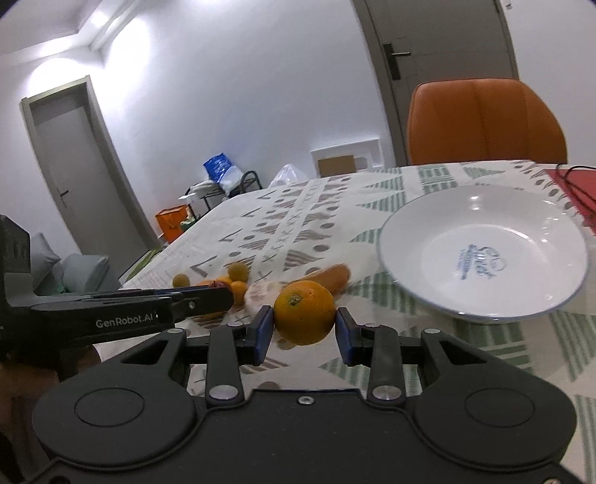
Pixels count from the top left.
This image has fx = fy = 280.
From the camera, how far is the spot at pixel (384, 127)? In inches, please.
61.4 inches
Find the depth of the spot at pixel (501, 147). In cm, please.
59.6 centimetres
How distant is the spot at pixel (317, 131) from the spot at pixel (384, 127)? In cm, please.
44.1 centimetres
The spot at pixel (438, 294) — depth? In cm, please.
21.7 centimetres
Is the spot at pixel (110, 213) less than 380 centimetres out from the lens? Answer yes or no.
yes
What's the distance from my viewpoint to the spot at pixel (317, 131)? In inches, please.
67.7 inches
